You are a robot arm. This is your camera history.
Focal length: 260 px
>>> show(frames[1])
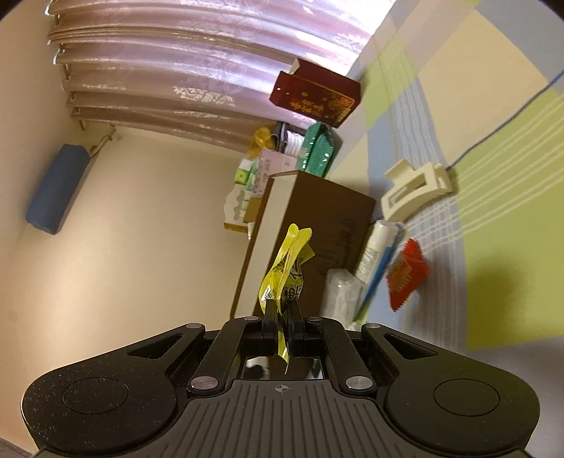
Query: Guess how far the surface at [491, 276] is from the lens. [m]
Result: 0.152 m.
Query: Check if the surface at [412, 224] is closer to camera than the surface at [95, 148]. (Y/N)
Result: Y.
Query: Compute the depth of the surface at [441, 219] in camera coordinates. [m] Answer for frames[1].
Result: 0.222 m.
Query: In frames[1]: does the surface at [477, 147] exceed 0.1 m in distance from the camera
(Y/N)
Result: Y.
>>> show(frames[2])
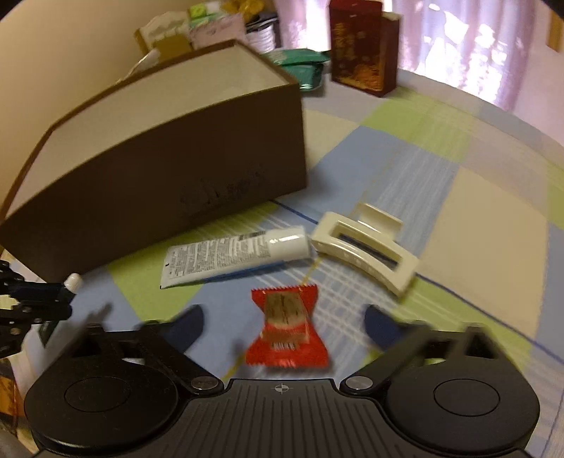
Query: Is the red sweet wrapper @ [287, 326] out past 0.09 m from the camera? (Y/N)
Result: Y.
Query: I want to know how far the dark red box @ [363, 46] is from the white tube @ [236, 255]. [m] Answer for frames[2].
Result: 0.363 m.
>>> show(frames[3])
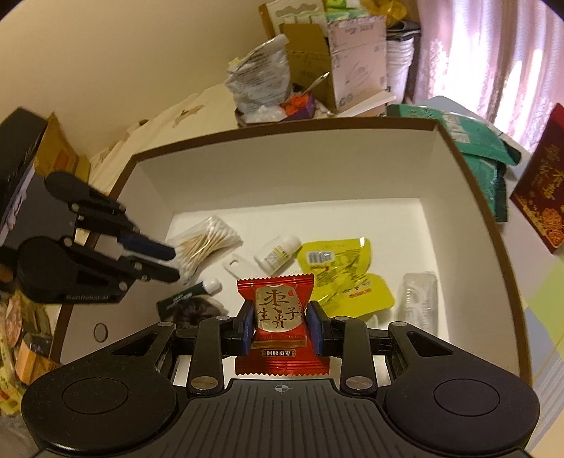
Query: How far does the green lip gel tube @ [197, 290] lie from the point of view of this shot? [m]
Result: 0.270 m.
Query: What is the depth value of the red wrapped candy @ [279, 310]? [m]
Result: 0.120 m.
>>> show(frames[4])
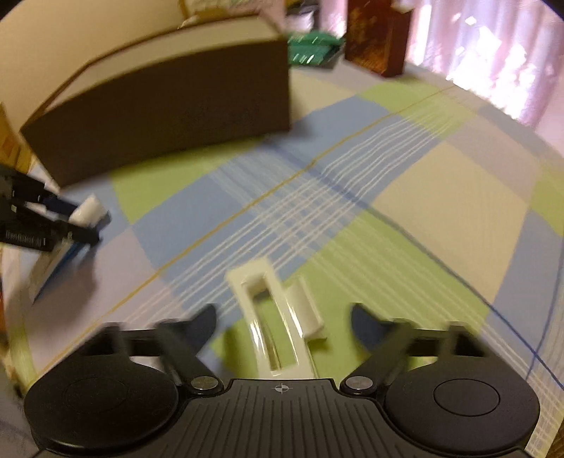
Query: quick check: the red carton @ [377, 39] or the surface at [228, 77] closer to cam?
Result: The surface at [228, 77].
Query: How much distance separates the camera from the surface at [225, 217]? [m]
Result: 0.231 m.
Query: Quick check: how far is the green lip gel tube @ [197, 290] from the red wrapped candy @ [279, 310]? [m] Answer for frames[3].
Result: 0.175 m.
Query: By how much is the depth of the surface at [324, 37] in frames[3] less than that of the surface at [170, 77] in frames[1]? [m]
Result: 0.682 m.
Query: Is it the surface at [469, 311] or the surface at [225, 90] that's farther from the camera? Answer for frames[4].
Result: The surface at [225, 90].
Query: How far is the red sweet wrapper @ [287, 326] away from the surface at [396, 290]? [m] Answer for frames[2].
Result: 0.085 m.
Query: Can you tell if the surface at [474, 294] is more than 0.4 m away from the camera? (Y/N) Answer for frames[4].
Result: N.
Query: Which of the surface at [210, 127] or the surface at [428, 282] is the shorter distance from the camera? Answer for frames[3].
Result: The surface at [428, 282].
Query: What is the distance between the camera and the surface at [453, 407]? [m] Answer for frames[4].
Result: 0.042 m.
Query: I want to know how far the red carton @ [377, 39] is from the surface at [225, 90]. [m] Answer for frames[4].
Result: 0.303 m.
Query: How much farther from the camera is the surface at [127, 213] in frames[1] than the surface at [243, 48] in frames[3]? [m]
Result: 0.622 m.
